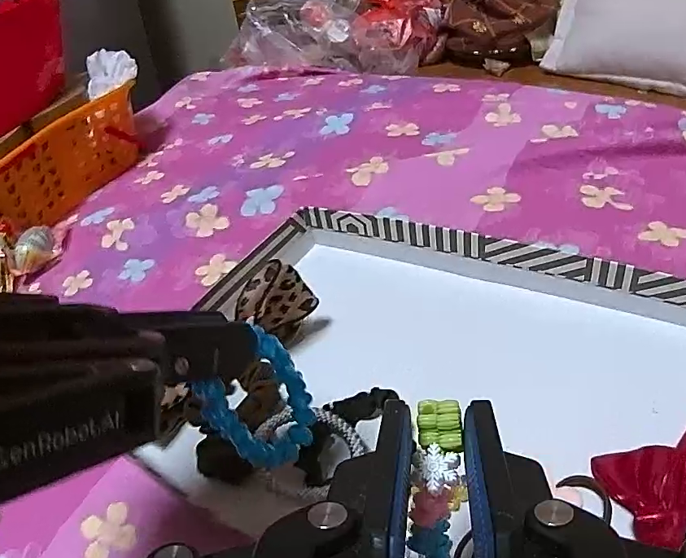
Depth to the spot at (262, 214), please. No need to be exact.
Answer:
47 centimeters
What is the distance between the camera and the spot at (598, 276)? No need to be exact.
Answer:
28 centimeters
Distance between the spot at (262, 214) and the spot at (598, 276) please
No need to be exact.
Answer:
31 centimeters
